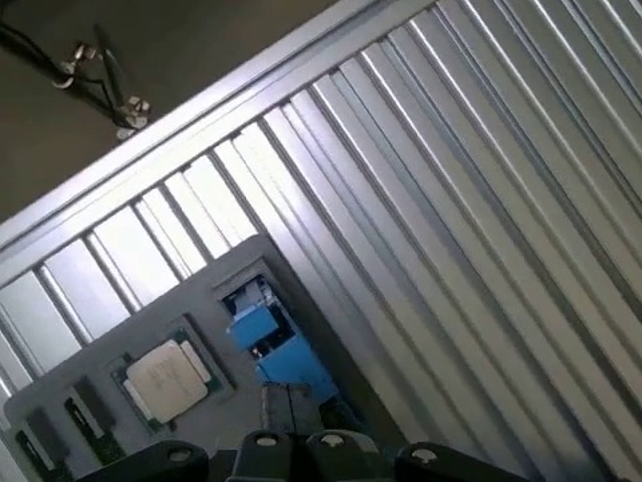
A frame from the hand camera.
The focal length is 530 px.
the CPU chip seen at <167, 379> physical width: 48 millimetres
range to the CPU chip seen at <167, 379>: 324 millimetres
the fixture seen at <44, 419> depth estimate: 331 millimetres
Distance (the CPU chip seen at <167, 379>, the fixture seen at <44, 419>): 85 millimetres
